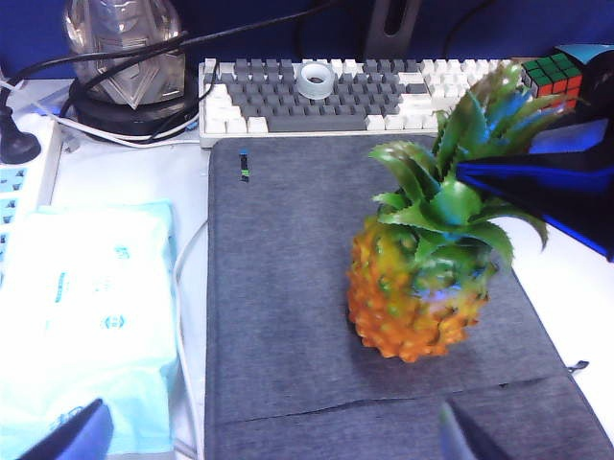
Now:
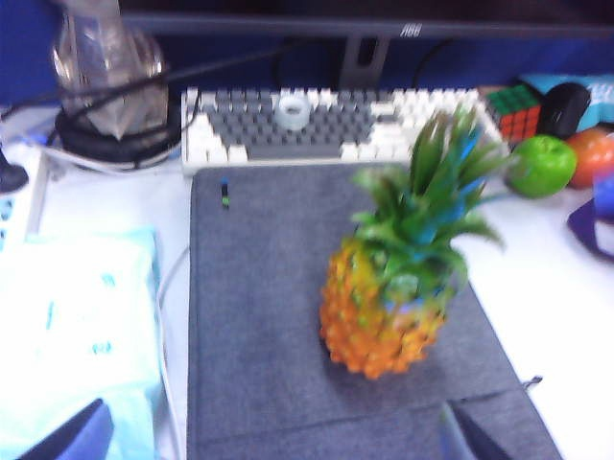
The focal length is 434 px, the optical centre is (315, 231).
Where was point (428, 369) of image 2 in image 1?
[464, 352]
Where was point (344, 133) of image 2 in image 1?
[371, 103]
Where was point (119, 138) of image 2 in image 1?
[134, 107]
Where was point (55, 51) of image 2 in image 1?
[67, 14]
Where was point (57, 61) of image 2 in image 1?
[69, 25]
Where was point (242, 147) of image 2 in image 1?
[262, 117]
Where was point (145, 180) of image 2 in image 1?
[162, 152]
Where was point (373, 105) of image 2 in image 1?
[401, 74]
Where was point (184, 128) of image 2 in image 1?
[202, 98]
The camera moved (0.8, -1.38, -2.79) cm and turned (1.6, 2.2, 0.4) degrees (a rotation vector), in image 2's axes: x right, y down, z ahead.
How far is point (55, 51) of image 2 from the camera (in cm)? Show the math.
Match in image 1: (67, 14)
Lens distortion: small
Corrected for the turn = (67, 14) rotated by (-1.6, -2.2, -0.4) degrees = (46, 26)
Disparity in y = 26 - 51 = -25 px
Pixels from centre = 26 - 231 = -205 px
Depth = (focal length * move down - pixels from centre * move ahead) / disparity = (434 * (-1.38) - (-205) * (-2.79)) / (-25) = (-598.92 - 571.95) / (-25) = -1170.87 / (-25) = 46.8 cm
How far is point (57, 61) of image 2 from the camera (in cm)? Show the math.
Match in image 1: (69, 25)
Lens distortion: small
Corrected for the turn = (69, 25) rotated by (-1.6, -2.2, -0.4) degrees = (48, 37)
Disparity in y = 37 - 61 = -24 px
Pixels from centre = 37 - 231 = -194 px
Depth = (focal length * move down - pixels from centre * move ahead) / disparity = (434 * (-1.38) - (-194) * (-2.79)) / (-24) = (-598.92 - 541.26) / (-24) = -1140.18 / (-24) = 47.5 cm
